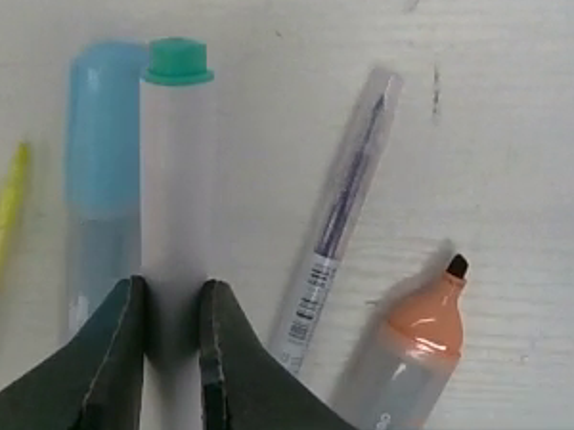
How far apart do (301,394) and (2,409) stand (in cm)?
3.5

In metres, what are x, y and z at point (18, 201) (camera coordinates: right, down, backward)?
(-0.078, -0.004, -0.210)

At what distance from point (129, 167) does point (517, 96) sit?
108mm

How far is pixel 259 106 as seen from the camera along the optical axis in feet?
0.690

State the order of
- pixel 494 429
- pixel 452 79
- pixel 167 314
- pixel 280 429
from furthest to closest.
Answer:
pixel 494 429, pixel 452 79, pixel 167 314, pixel 280 429

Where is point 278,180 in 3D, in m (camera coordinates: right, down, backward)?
(-0.003, -0.010, -0.215)

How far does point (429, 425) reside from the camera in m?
0.231

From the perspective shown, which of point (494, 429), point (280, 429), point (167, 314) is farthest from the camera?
point (494, 429)

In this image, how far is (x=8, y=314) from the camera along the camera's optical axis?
22.0 centimetres

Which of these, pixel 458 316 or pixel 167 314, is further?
pixel 458 316

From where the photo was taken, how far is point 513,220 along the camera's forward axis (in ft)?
0.721

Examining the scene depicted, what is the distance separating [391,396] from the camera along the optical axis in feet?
0.714

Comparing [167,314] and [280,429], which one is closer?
[280,429]

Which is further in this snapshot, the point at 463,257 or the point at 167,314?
the point at 463,257

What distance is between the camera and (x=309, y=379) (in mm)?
227

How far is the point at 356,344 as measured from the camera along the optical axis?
22.5cm

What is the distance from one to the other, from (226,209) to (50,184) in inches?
2.04

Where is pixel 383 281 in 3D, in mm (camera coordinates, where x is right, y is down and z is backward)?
(28, 19, -222)

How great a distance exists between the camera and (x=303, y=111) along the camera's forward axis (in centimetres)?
21.1

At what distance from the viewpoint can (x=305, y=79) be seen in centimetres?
21.0

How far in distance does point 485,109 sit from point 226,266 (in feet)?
0.277

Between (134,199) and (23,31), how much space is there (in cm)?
5.8

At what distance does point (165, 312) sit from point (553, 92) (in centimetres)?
13.1
